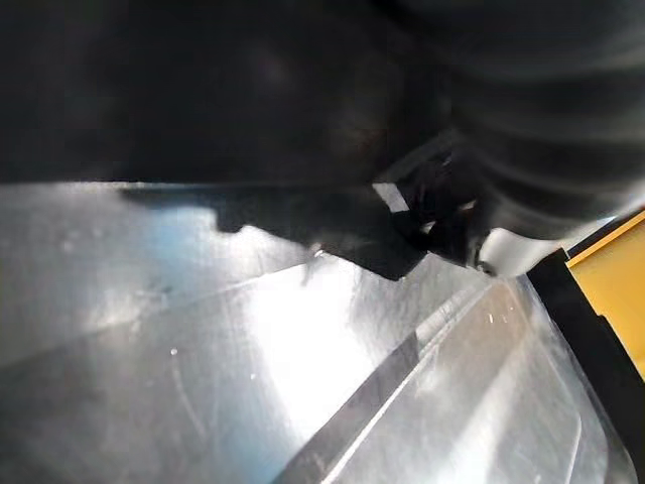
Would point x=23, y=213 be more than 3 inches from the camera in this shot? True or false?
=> False.
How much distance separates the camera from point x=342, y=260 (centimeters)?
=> 10.4 centimeters or so.
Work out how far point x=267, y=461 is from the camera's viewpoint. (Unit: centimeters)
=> Maybe 6.7 centimeters.
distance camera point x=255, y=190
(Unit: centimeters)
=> 9.4 centimeters.
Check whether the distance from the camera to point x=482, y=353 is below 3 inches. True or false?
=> False.
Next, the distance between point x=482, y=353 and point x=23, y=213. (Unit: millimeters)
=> My estimate is 152 millimeters.
